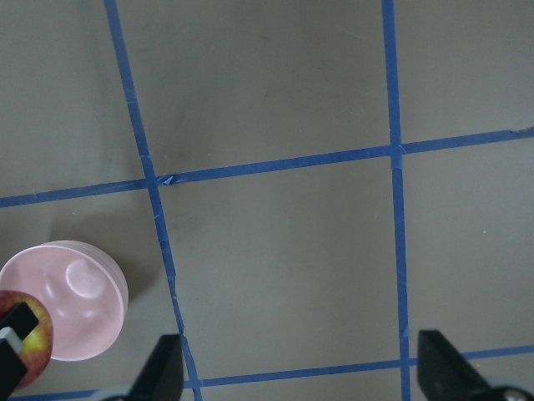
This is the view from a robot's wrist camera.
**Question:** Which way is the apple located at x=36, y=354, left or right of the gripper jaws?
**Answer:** Left, judging by the image.

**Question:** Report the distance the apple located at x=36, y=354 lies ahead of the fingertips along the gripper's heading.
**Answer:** About 12.9 cm, forward only.

